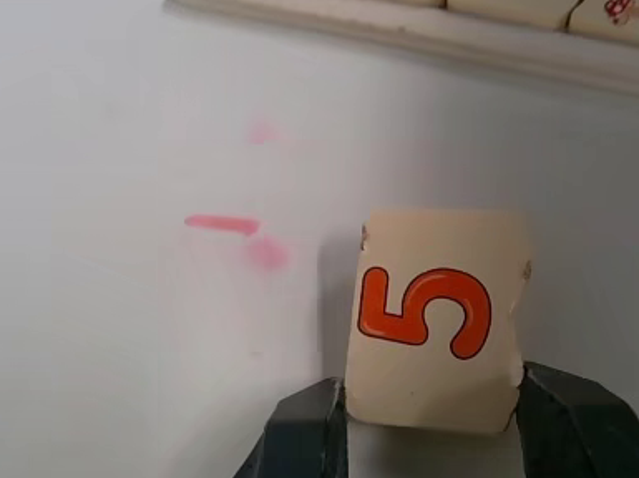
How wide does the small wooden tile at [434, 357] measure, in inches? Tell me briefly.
The span of the small wooden tile at [434, 357] from edge to edge is 0.9 in.
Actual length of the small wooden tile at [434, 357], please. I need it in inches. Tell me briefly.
The overall length of the small wooden tile at [434, 357] works out to 1.3 in.
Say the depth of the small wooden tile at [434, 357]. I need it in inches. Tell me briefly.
The distance from the camera to the small wooden tile at [434, 357] is 3.9 in.
